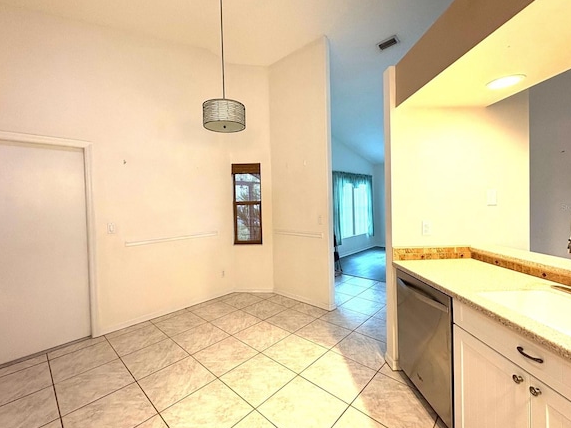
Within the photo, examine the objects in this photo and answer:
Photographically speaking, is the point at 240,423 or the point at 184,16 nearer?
the point at 240,423

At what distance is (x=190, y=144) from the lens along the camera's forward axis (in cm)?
322

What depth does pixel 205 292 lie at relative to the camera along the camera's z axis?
3.43m

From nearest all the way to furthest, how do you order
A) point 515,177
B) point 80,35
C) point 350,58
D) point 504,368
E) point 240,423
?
point 504,368 → point 240,423 → point 515,177 → point 80,35 → point 350,58

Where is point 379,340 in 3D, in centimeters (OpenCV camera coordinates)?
(91, 123, 242)

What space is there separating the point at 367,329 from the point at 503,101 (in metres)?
2.37

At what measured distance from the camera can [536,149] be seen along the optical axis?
2895 millimetres

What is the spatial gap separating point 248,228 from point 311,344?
1921 mm

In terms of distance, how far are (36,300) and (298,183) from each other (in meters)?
3.03

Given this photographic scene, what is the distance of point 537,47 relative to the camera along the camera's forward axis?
3.88 ft

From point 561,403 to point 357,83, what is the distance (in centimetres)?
396

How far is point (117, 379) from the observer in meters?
1.92

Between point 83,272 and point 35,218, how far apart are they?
2.24 ft

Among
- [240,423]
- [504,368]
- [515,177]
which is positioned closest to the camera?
[504,368]

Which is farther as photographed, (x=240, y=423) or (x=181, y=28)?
(x=181, y=28)

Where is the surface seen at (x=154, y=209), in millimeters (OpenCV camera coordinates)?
(-1623, -60, 2942)

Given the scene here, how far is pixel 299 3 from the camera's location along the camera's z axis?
2.43 metres

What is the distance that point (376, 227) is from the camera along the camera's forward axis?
7.36 m

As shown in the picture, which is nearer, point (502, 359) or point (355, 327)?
point (502, 359)

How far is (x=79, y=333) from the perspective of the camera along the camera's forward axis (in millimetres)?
2497

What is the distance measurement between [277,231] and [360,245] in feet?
13.0

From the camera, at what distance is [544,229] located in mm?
2851

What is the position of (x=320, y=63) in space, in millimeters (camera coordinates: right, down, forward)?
(431, -1884, 2981)
